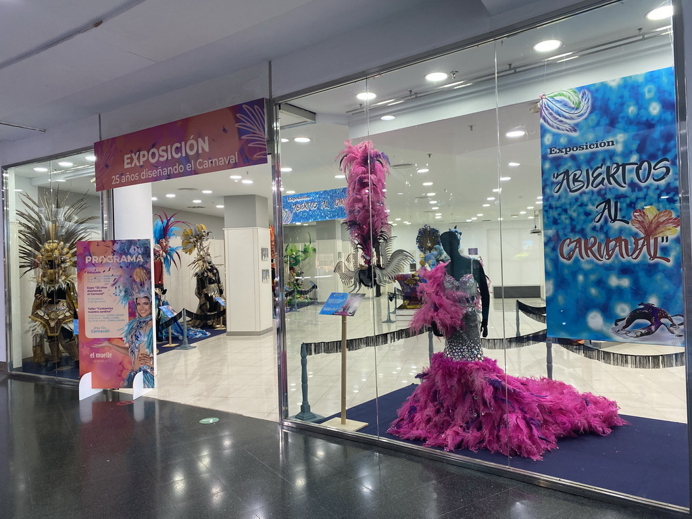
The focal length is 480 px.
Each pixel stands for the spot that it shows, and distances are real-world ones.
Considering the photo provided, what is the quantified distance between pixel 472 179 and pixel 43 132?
20.0 feet

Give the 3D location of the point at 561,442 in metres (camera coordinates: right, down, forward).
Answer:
(1.60, 1.36, 3.52)

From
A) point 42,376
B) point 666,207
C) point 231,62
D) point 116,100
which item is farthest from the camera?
point 42,376

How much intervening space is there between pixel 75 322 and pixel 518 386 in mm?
5481

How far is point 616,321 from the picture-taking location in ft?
9.80

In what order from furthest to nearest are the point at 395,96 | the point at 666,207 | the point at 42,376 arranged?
the point at 42,376 → the point at 395,96 → the point at 666,207

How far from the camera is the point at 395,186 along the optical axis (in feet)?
12.6

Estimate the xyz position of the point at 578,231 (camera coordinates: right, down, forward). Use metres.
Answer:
(1.50, -0.18, 3.08)

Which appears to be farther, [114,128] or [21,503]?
[114,128]

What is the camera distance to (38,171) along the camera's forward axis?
671cm

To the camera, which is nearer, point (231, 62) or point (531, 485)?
point (531, 485)

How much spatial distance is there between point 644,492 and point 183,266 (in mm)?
11727

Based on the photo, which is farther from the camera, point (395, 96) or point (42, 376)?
point (42, 376)

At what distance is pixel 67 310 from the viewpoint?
263 inches

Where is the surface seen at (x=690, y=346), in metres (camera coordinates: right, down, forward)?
(1.93, 0.49, 2.67)

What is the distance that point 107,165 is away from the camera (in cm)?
568

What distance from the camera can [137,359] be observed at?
5.45m

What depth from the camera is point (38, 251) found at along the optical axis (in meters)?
6.73

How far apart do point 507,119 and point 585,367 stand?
1.78m

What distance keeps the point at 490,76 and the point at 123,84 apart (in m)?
3.80

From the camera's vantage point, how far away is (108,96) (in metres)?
5.38

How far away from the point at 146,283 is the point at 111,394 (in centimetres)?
152

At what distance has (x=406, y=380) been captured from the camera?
13.3ft
